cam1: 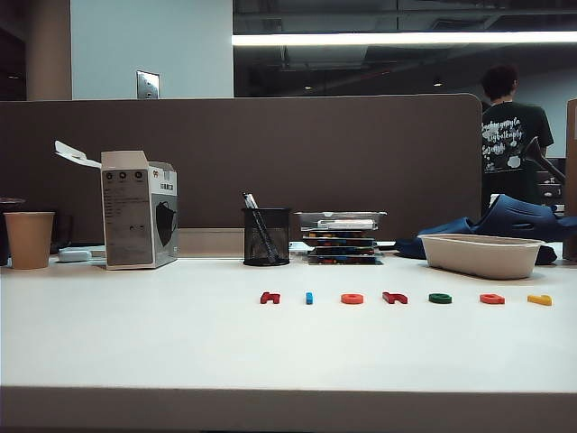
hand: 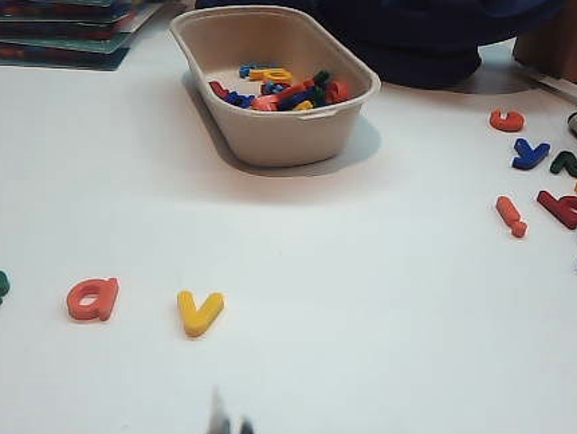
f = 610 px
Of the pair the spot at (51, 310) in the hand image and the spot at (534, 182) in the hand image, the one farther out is the spot at (534, 182) in the hand image.
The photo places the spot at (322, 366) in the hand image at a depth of 268 mm.
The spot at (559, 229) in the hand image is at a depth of 352 mm.
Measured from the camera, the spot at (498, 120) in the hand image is 445 mm away.
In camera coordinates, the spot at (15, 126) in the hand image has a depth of 425 mm.
